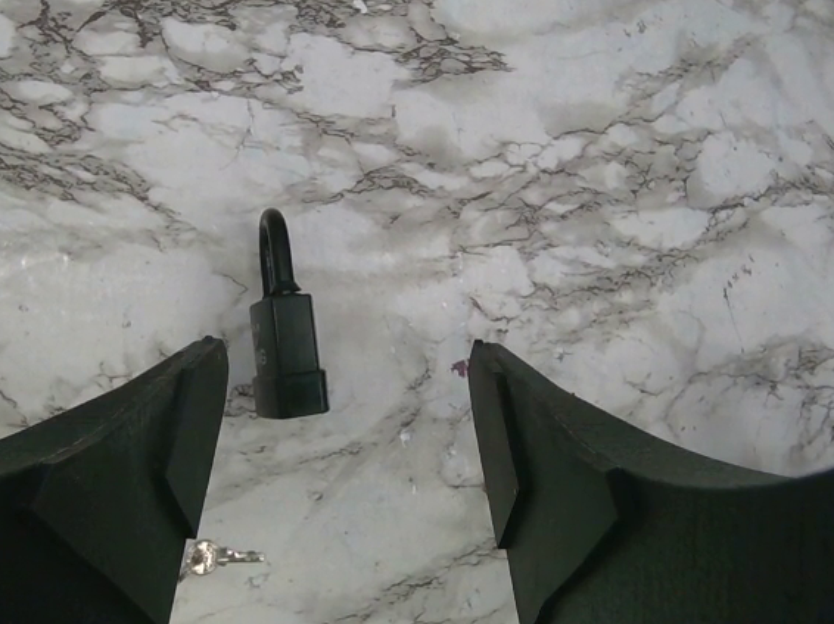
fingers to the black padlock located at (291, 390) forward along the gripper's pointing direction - 3.8cm
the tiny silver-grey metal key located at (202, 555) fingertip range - 16.7cm
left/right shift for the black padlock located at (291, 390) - 2.7cm left
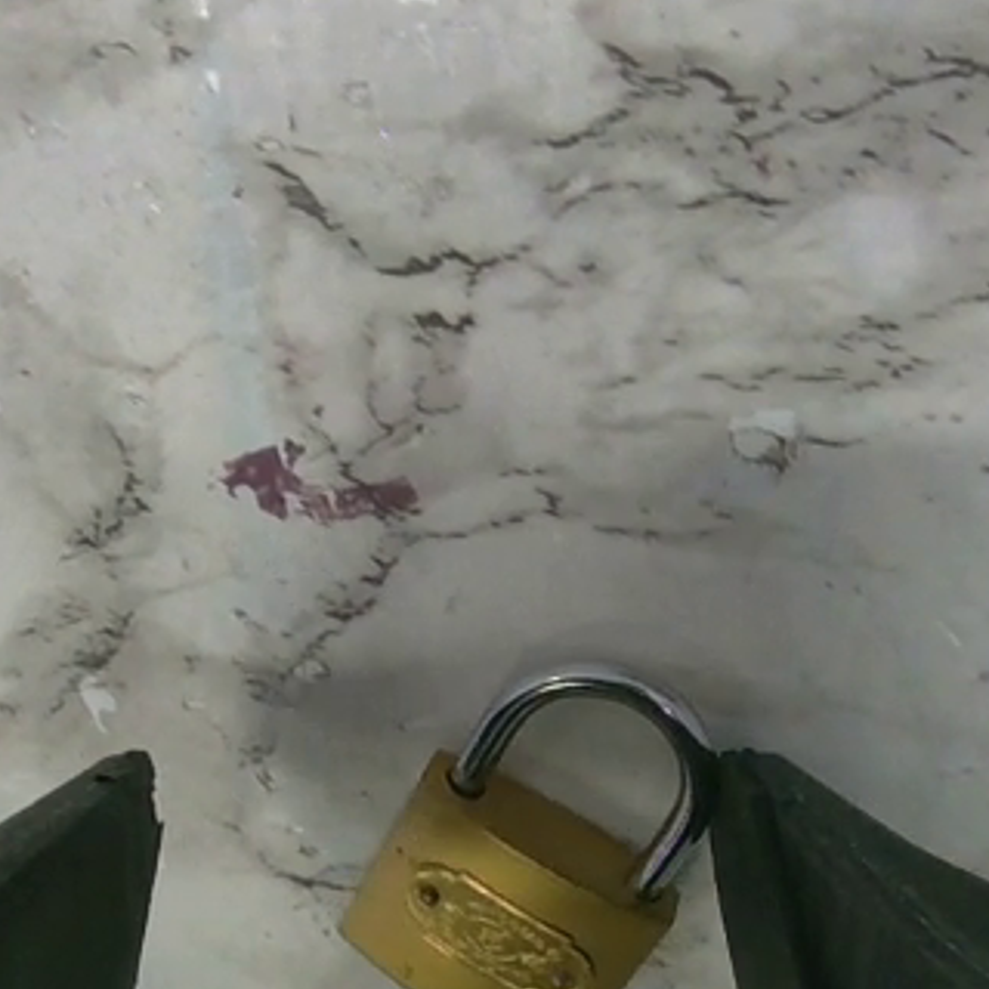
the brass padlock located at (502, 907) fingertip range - 1.7cm
